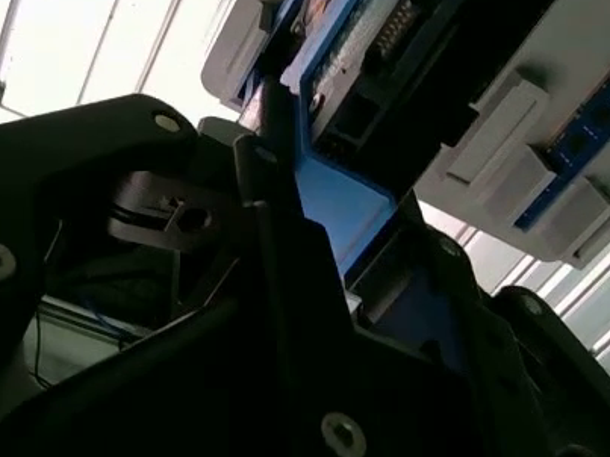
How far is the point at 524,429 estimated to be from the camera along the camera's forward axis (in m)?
0.08

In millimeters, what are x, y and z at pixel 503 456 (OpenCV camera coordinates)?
(24, 28, 76)

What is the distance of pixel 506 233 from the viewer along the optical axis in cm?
30.6

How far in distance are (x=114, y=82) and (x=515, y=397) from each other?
230 mm

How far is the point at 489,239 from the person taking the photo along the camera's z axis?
0.32 meters

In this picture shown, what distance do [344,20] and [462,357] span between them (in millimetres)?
84

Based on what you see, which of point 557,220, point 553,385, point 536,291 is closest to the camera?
point 553,385

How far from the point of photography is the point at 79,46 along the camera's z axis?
0.25 meters

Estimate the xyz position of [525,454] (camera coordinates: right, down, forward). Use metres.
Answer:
(0.028, 0.028, 0.079)

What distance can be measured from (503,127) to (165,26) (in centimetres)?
15.3

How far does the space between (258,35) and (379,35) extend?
0.13 m

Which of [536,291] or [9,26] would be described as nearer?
[9,26]

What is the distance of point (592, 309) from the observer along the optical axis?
0.35 meters

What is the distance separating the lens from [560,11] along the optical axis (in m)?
0.24

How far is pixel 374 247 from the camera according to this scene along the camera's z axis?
5.33 inches

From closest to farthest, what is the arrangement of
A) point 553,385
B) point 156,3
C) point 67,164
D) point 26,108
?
point 67,164, point 553,385, point 156,3, point 26,108

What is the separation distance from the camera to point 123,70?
0.856 ft

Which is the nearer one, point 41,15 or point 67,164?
point 67,164

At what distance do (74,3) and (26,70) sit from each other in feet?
0.13

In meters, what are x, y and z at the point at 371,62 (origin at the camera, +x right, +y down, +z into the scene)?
(0.013, -0.033, 0.117)

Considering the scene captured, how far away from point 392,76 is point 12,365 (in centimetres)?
8.3

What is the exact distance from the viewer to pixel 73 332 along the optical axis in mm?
1268

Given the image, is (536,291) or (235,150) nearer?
(235,150)
